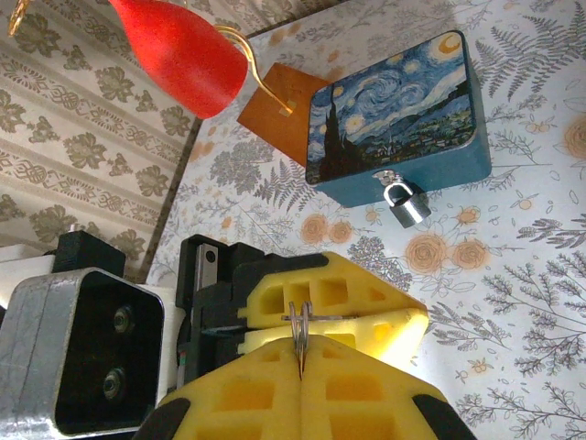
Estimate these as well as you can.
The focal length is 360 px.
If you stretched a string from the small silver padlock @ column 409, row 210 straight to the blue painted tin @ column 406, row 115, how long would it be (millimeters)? roughly 93 millimeters
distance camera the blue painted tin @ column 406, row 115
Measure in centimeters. roughly 33.7 centimeters
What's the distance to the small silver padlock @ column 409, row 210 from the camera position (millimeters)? roughly 360 millimeters
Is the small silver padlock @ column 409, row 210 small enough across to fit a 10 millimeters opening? no
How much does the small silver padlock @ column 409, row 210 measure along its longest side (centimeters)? roughly 6.6 centimeters
